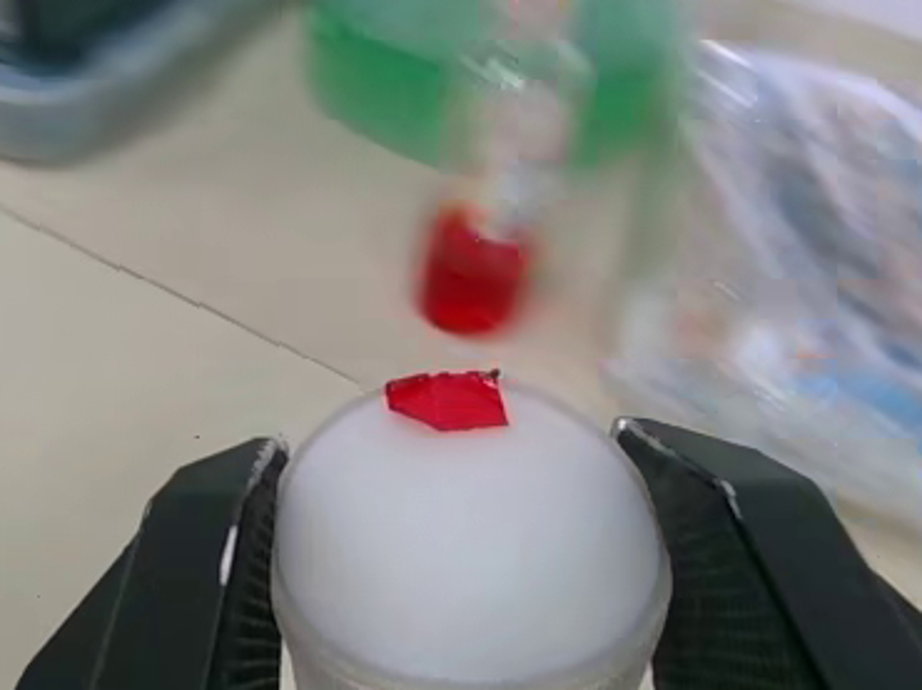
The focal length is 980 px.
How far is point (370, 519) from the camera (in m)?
0.08
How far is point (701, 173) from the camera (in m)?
0.33
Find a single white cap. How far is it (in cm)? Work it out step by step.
Position in the image: (469, 589)
Edges: (275, 592), (671, 592)
Span in the image = 671 - 275 = 396 px
Actual span: about 3.4 cm
Distance from the camera = focal length * actual span / span in the image = 980 * 3.4 / 396 = 8.4 cm
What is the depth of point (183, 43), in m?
0.39
